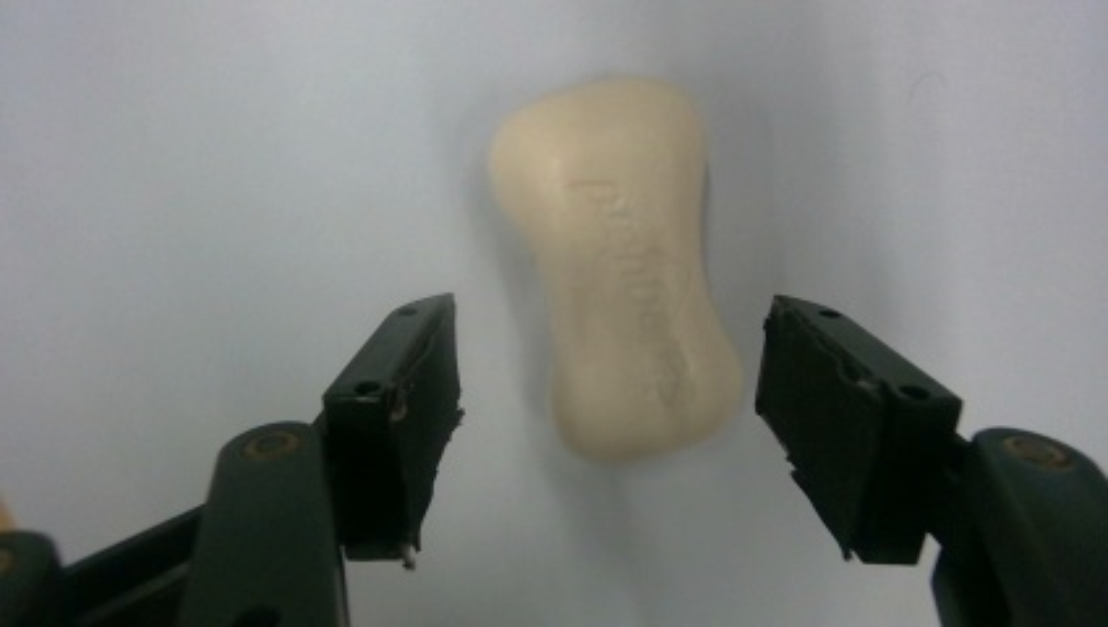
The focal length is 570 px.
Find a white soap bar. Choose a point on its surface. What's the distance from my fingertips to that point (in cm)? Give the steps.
Where the fingertips would meet: pixel (598, 346), depth ≈ 11.2 cm
White soap bar: pixel (597, 150), depth ≈ 12.0 cm
Forward = object depth − fingertip depth = 12.0 − 11.2 = 0.8 cm
Right of the fingertips ≈ 0.0 cm
Down from the fingertips ≈ -4.1 cm
Straight-line distance = √(forward² + right² + down²) = √(0.8² + 0.0² + (-4.1)²) = 4.2 cm
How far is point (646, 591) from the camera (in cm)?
18.8
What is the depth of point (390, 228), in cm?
15.0
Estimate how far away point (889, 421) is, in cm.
6.6
